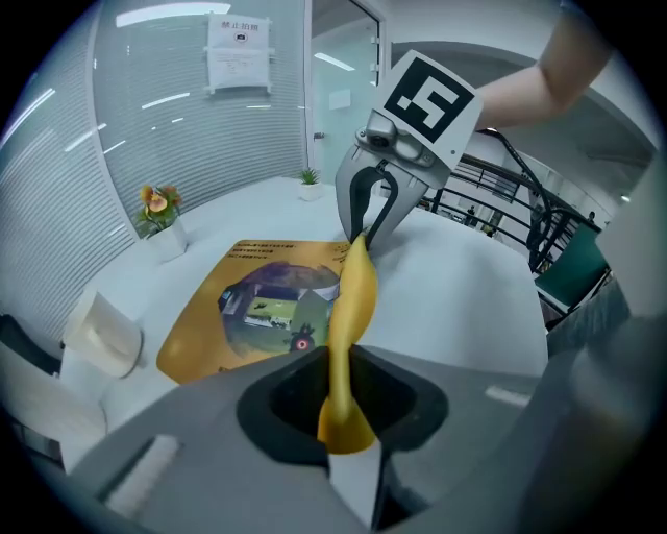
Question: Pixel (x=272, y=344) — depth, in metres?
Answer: 0.141 m

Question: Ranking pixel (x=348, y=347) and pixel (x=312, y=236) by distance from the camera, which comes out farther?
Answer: pixel (x=312, y=236)

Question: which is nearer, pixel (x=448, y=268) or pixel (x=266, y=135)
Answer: pixel (x=448, y=268)

